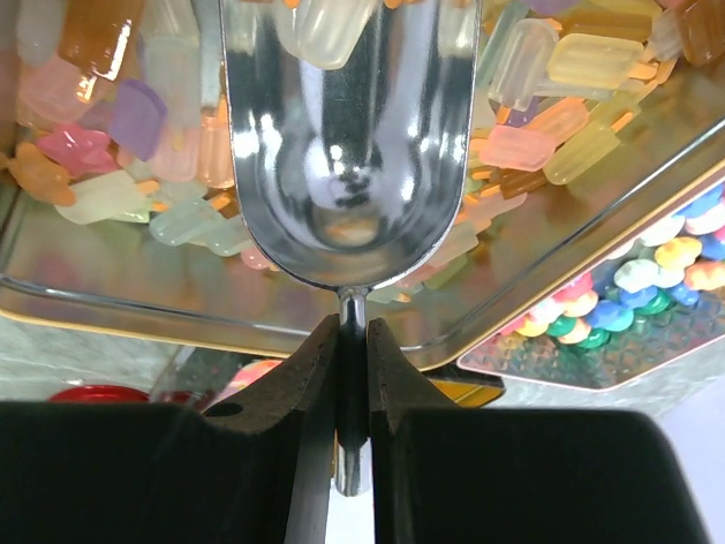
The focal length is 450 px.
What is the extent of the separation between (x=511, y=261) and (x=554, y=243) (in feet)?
0.072

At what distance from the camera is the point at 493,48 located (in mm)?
139

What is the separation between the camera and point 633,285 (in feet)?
0.901

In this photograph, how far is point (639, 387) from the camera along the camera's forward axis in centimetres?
52.0

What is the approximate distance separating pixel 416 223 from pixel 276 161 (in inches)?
1.64

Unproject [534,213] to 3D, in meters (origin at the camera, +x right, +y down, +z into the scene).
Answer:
(0.075, -0.025, 0.195)

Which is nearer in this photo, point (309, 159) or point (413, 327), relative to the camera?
point (309, 159)

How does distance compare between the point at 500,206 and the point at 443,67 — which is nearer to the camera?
the point at 443,67

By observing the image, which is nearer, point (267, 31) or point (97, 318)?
point (267, 31)

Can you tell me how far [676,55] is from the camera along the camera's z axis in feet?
0.479

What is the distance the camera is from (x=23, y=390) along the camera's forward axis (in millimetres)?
274

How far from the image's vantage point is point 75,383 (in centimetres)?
27.9

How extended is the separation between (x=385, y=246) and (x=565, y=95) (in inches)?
3.41

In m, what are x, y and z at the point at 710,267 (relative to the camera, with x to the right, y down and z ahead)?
(0.213, -0.002, 0.270)

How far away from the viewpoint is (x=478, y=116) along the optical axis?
0.159 metres

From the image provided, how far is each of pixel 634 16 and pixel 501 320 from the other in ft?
0.399

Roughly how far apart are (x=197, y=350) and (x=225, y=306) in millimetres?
76

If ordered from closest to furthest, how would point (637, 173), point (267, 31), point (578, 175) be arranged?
1. point (267, 31)
2. point (637, 173)
3. point (578, 175)

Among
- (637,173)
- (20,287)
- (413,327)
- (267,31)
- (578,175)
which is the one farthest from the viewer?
(413,327)

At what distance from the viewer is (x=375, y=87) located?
116mm

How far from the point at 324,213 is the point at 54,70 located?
0.272 feet

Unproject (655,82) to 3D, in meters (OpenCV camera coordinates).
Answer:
(0.101, -0.065, 0.153)

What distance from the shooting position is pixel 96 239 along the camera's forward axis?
0.550 ft
